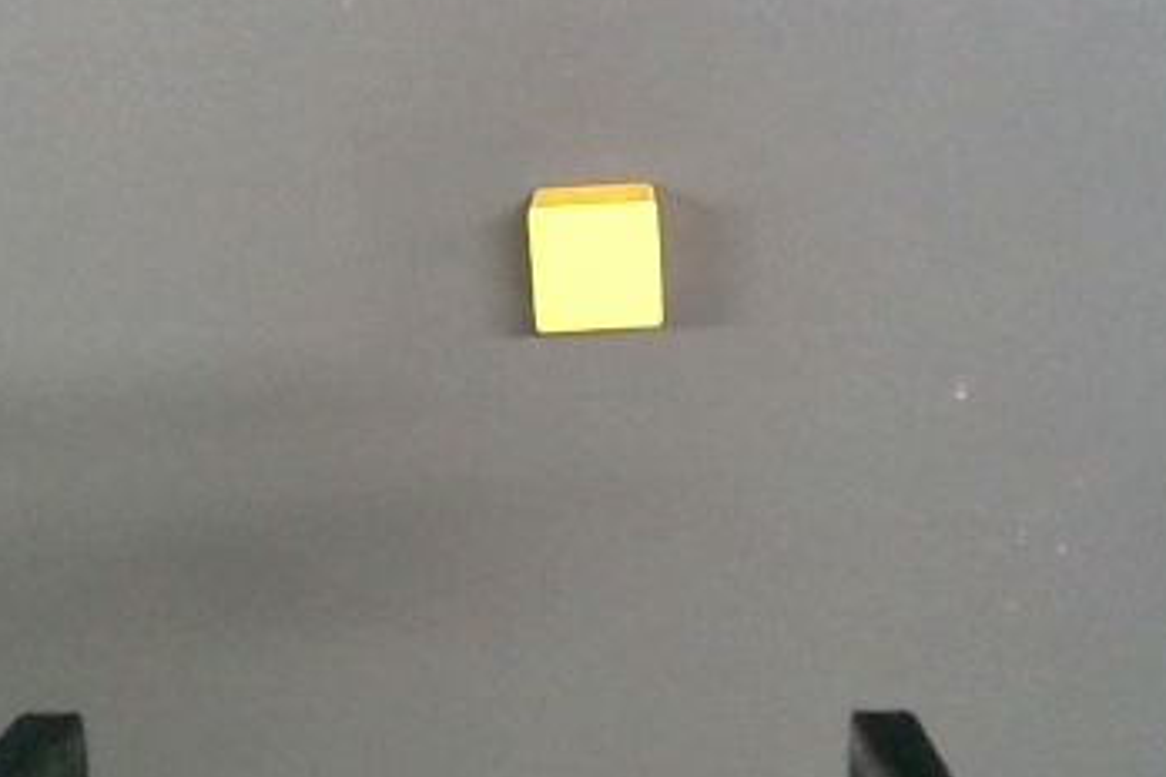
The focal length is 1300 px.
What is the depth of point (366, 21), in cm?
53.9
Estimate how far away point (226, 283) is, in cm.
56.7
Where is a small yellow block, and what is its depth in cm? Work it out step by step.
Location: (598, 229)
Opposite edges: (592, 185), (599, 329)
Apparent size = sqrt((599 - 592)^2 + (329 - 185)^2) = 144 px
Actual size: about 5.7 cm
Depth = focal length * actual size / apparent size = 1300 * 5.7 / 144 = 51.5 cm
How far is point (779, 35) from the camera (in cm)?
53.2
